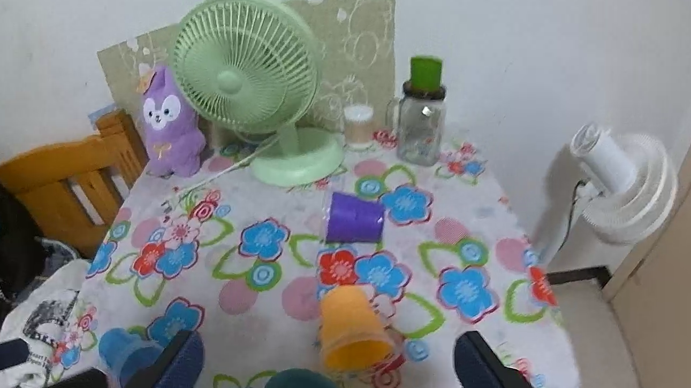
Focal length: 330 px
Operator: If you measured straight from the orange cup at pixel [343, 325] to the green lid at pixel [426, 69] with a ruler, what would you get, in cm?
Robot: 39.5 cm.
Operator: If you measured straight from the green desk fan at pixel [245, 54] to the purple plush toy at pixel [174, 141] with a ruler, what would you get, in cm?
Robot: 29.4 cm.
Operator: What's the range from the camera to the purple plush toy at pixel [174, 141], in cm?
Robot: 55.6 cm.
